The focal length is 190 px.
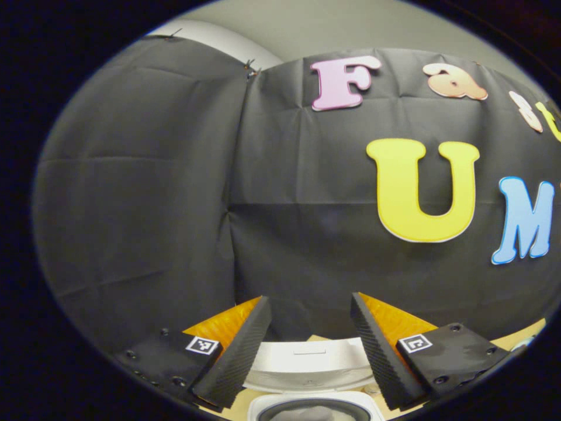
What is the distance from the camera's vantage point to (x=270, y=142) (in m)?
0.674

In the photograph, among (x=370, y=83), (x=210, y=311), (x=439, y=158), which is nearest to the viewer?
(x=439, y=158)

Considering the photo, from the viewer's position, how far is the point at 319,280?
1.850 feet

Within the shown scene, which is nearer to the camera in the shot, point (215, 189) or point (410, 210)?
point (410, 210)

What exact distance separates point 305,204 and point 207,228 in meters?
0.376

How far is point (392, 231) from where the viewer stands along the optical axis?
0.454m

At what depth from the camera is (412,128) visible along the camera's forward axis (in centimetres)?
41.1

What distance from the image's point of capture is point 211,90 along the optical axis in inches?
24.25

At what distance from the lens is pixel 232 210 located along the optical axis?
2.427 feet

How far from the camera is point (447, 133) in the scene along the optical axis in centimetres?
34.5

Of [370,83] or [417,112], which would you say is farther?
[370,83]

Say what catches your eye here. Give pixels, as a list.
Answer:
- square black-and-white coded marker (202,345)

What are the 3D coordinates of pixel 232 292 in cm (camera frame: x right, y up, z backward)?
(-21.8, -39.7, -72.1)

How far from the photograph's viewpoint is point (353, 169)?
516 mm

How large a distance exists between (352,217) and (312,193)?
0.498ft

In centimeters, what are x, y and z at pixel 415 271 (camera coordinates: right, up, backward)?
(38.6, -20.5, -41.5)

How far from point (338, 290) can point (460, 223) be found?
44.8cm

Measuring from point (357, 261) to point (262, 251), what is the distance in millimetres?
341
